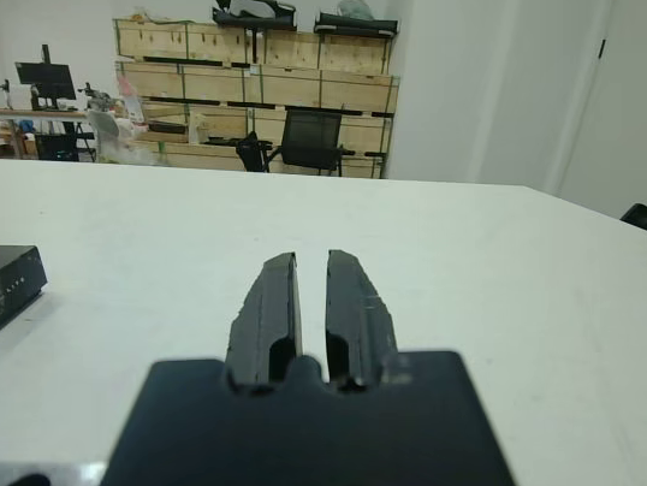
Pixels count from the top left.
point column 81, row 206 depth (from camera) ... 0.4m.
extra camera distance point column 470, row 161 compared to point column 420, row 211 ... 2.3m.
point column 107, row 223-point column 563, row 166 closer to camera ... Point column 107, row 223.
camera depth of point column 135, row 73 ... 2.9m.
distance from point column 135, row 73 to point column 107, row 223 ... 3.1m.
